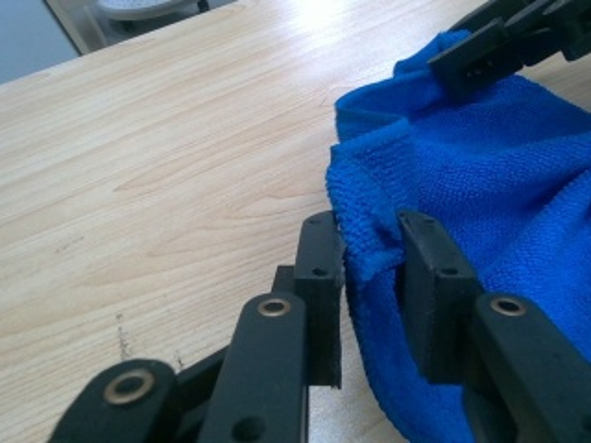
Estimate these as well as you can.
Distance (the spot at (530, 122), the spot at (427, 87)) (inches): 2.0
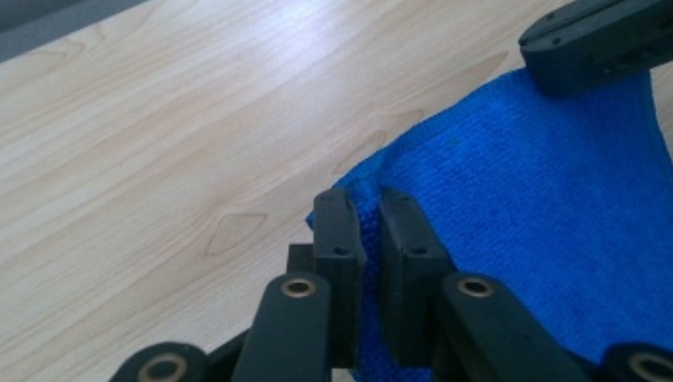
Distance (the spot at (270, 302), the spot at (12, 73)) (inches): 10.2
